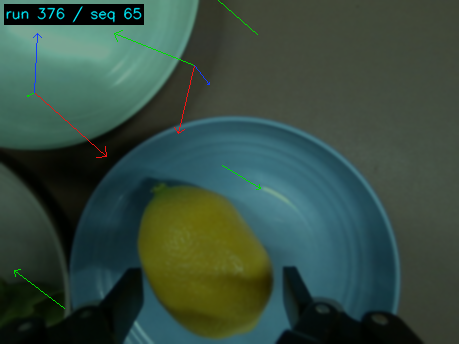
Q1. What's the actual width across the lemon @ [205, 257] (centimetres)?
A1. 5.6

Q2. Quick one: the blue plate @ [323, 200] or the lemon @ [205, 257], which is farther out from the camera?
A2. blue plate

